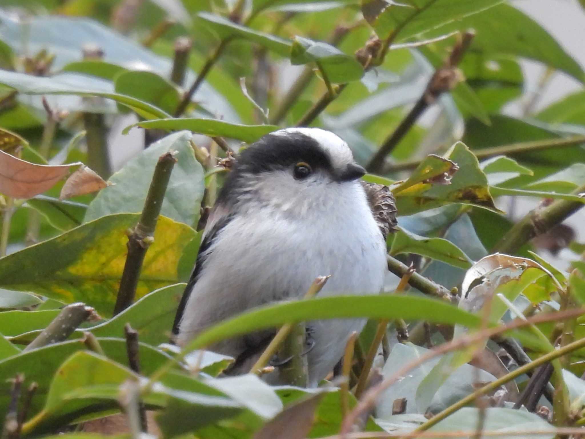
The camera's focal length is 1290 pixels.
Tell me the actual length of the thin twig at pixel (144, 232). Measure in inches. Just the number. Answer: 1.6
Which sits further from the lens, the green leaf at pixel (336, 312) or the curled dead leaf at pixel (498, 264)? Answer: curled dead leaf
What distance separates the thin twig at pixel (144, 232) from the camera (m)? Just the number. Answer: 0.301
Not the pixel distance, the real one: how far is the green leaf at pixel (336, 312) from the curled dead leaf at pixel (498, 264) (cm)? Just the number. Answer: 8.3
